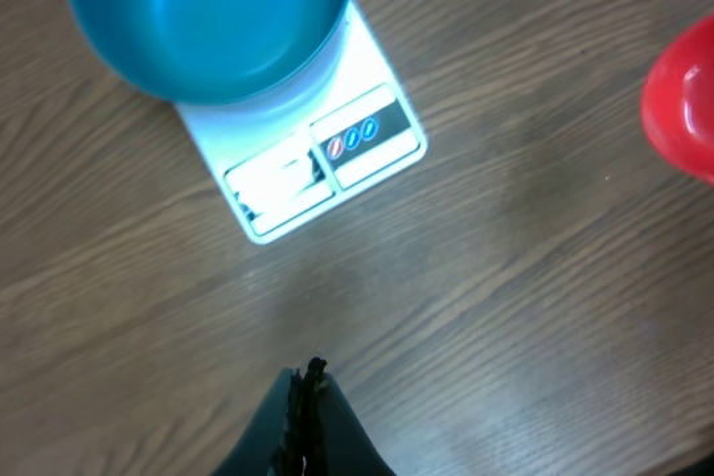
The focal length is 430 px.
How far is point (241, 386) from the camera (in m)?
0.344
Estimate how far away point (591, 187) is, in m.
0.329
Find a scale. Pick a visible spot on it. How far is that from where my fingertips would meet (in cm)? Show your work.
Where the fingertips would meet: at (306, 391), depth ≈ 9.5 cm
Scale: at (304, 144), depth ≈ 31.7 cm
Ahead = object depth − fingertip depth = 31.7 − 9.5 = 22.2 cm
Right of the fingertips ≈ -0.3 cm
Down from the fingertips ≈ -10.3 cm
Distance = √(ahead² + right² + down²) = √(22.2² + (-0.3)² + (-10.3)²) = 24.5 cm
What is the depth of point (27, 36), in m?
0.348
